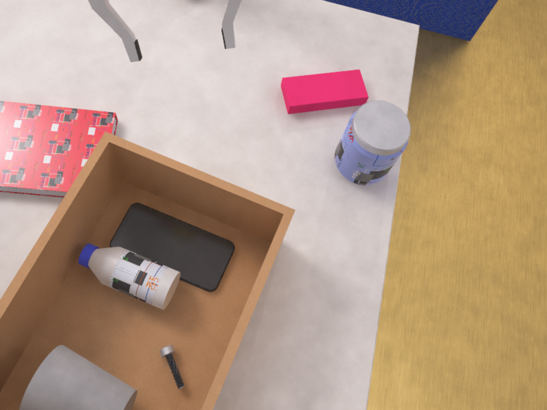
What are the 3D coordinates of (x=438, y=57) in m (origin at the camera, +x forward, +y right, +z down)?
(1.947, 0.607, -0.542)

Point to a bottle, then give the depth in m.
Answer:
[131,274], 0.670 m

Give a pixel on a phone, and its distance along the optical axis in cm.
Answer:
(175, 245), 73.6 cm

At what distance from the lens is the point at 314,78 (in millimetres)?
856

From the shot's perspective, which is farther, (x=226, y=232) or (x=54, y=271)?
(x=226, y=232)

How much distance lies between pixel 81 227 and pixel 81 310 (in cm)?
11.0

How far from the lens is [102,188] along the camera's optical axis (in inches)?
27.82

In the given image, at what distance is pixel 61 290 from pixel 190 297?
169 millimetres

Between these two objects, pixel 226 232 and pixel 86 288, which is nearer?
pixel 86 288

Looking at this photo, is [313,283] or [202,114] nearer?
[313,283]

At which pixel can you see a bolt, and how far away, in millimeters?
[172,364], 670 millimeters

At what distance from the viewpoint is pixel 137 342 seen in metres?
0.69

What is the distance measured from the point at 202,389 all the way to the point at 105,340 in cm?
14.0

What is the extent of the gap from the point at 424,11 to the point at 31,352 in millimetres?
1745

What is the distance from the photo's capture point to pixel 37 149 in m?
0.76

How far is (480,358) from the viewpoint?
1538mm

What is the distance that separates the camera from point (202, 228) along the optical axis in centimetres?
75.9

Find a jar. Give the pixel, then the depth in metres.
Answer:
(372, 142), 0.721 metres

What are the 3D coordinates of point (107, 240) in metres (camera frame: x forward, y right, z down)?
(0.736, -0.231, 0.049)

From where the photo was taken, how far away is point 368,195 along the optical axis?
81.3cm

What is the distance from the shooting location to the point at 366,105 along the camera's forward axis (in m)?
0.74
